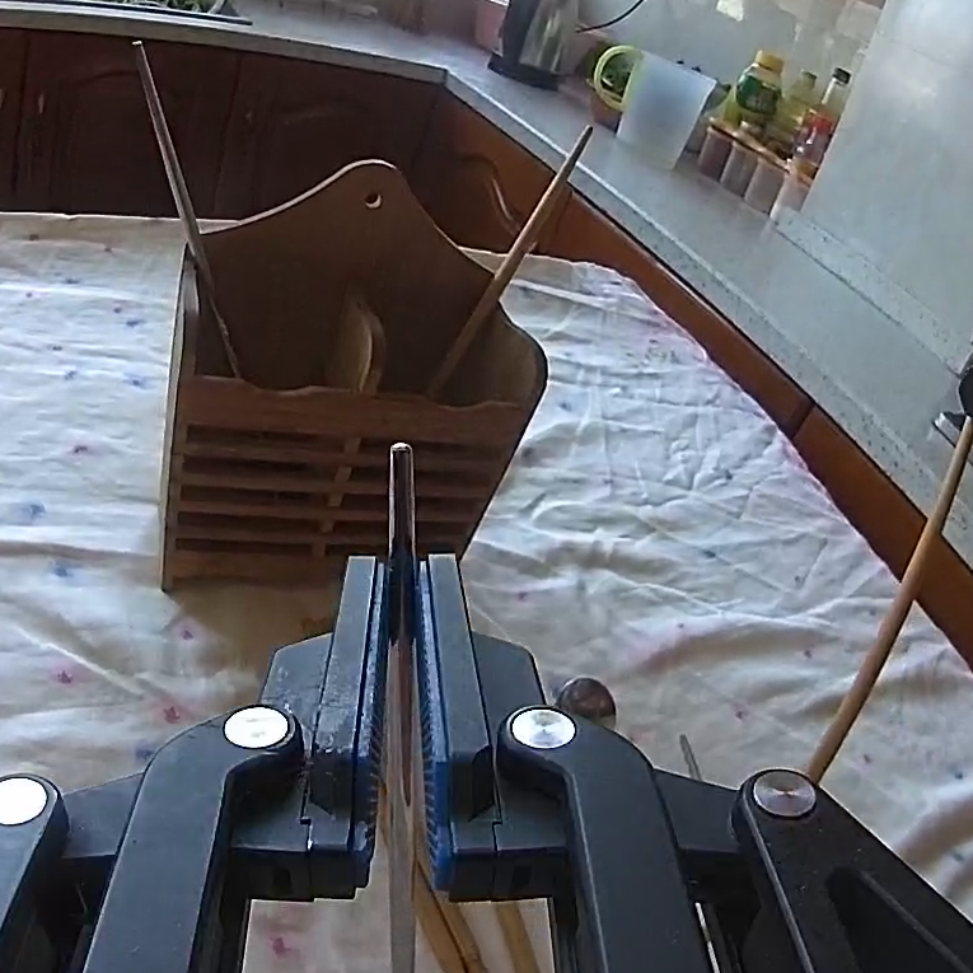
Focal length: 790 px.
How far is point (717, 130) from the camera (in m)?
1.164
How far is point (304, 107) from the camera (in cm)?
127.7
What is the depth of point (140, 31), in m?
1.105
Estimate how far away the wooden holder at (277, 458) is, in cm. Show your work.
Real span ≈ 14.8 cm
Edge pixels: (172, 371), (545, 382)
Span in the image = √((545 − 172)² + (382 − 371)²) = 373 px
Depth = focal length × real span / span in the image = 790 × 14.8 / 373 = 31.3 cm
